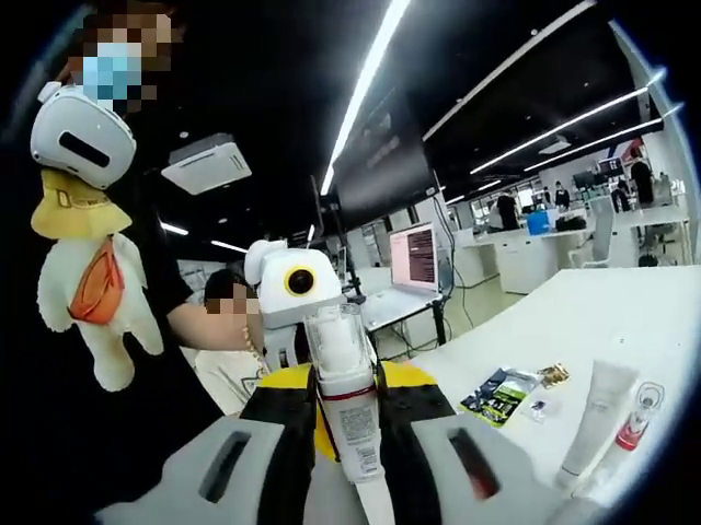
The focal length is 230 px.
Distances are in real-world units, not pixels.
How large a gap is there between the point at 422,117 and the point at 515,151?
2.68 m

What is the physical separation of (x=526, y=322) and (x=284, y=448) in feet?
2.50

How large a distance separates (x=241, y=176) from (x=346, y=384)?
3.19 meters

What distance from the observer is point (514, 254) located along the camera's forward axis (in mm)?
2278

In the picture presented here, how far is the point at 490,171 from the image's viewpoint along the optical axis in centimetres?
450.7

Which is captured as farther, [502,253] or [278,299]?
[502,253]

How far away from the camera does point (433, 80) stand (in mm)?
1930

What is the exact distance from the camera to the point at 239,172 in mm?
2574

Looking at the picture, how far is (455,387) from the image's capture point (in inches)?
16.18

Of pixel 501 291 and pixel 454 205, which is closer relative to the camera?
pixel 501 291

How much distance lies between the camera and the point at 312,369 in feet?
0.35

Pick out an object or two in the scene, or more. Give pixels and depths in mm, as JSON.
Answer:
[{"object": "spray bottle", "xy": [344, 383], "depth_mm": 98}]

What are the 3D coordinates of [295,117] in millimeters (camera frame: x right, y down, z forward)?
(-599, -1683, 2243)

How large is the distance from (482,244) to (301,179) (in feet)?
9.97

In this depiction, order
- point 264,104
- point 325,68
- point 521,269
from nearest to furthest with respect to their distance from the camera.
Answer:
point 325,68
point 264,104
point 521,269

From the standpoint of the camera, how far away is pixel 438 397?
74mm

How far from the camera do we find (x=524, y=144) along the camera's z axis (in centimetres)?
329.0

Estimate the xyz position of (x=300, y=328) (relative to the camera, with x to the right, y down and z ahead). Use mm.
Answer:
(-43, 61, 207)
